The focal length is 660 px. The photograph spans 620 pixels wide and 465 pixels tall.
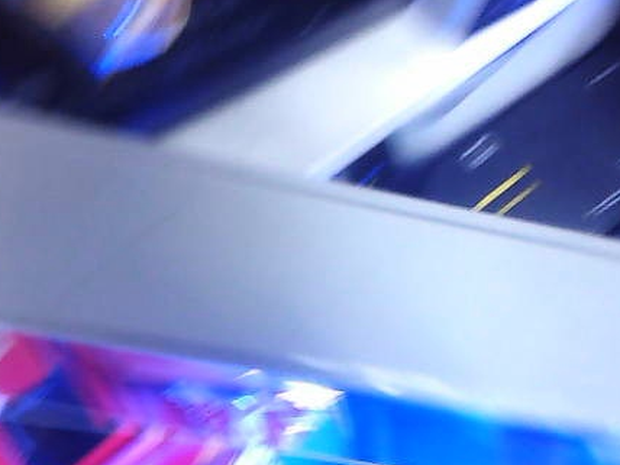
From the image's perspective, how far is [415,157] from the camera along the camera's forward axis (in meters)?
0.739

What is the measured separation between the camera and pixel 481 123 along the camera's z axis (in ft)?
2.394

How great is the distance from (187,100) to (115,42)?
4.6 cm

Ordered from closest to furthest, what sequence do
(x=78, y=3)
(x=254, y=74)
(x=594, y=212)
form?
(x=78, y=3) → (x=254, y=74) → (x=594, y=212)

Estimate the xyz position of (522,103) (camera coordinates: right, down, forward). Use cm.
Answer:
(23.4, -14.2, 72.8)

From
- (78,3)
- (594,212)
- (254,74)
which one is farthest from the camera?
(594,212)

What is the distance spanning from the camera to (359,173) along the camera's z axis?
0.781m

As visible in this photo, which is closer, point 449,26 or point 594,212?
point 449,26

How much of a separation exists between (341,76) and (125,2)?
141 millimetres

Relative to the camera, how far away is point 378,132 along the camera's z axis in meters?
0.428

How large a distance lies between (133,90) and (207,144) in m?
0.056

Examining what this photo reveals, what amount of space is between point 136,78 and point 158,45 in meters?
0.021

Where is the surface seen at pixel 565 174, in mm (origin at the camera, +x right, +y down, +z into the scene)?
(273, -62, 703)

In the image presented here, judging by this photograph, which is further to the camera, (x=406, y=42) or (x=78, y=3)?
(x=406, y=42)

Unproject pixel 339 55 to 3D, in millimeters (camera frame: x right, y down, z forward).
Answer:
(18, -109, 408)

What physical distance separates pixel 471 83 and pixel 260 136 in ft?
1.202

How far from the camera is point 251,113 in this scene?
0.395m

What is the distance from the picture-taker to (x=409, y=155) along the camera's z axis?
74.5 cm

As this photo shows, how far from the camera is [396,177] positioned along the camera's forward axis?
0.749 metres

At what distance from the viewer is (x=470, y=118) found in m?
0.733

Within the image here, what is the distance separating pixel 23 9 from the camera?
321 millimetres

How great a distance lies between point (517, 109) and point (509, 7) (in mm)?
335

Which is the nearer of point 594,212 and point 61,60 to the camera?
point 61,60
